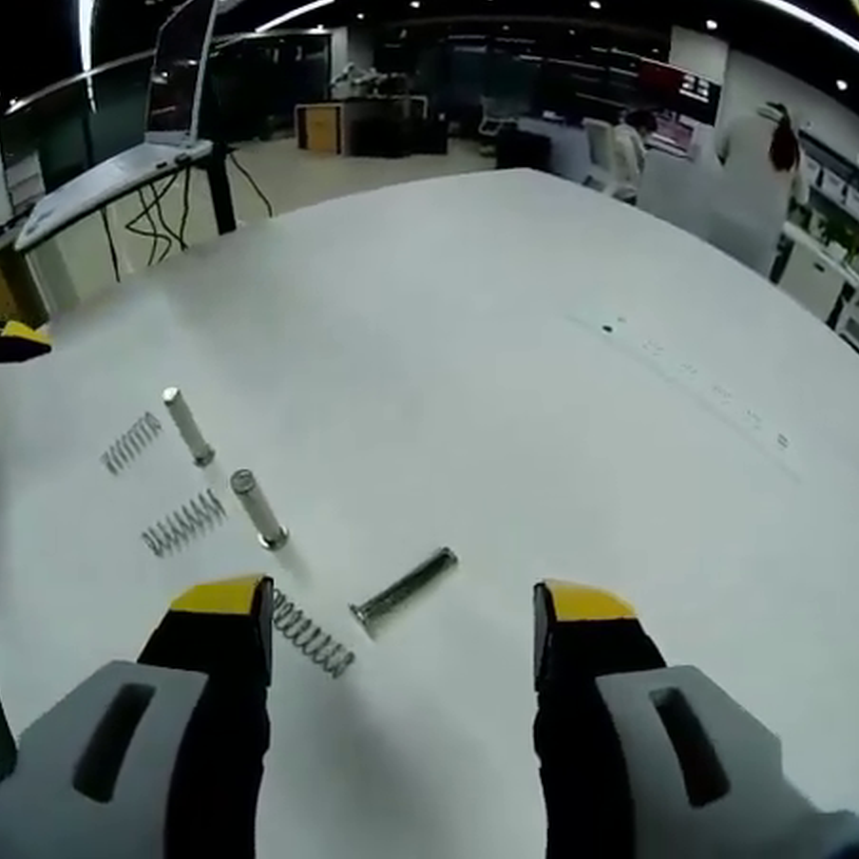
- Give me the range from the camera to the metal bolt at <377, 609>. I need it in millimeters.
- 182 mm
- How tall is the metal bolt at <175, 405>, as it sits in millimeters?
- 59 mm
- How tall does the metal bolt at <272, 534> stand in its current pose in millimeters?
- 59 mm
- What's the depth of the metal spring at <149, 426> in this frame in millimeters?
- 264 mm
